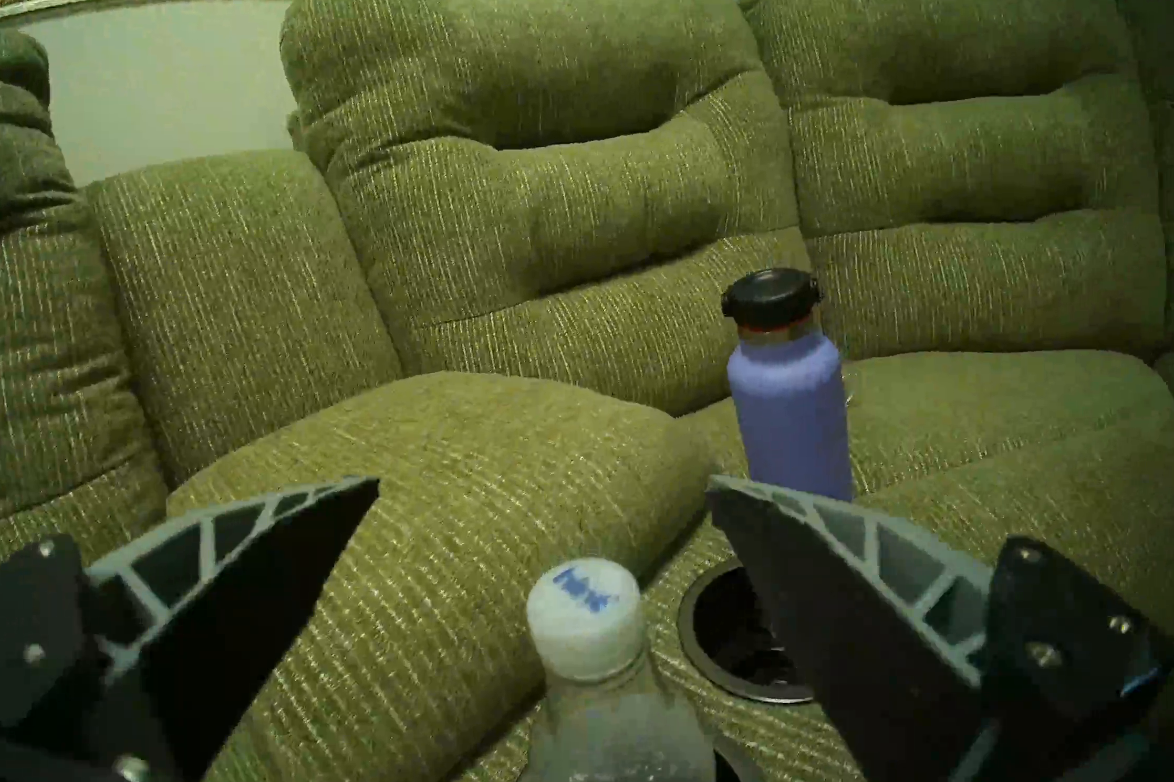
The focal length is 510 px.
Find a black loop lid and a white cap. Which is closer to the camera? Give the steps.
Black loop lid: pixel (770, 299), depth ≈ 29.3 cm
White cap: pixel (583, 610), depth ≈ 14.0 cm
Compare the depths: 14.0 < 29.3
Answer: white cap
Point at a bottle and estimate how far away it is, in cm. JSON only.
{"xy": [621, 748], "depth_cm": 14.0}
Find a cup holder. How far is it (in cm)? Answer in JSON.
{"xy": [728, 639], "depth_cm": 28.4}
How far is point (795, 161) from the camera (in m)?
0.77
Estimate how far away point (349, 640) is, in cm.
20.5
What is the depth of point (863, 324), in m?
0.76
